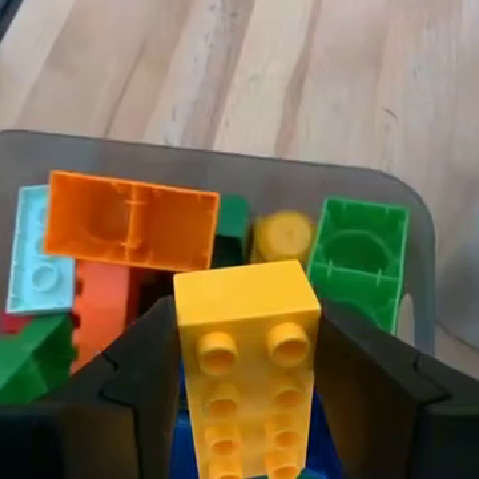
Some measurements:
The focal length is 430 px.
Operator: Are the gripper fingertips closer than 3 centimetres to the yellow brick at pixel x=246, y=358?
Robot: yes
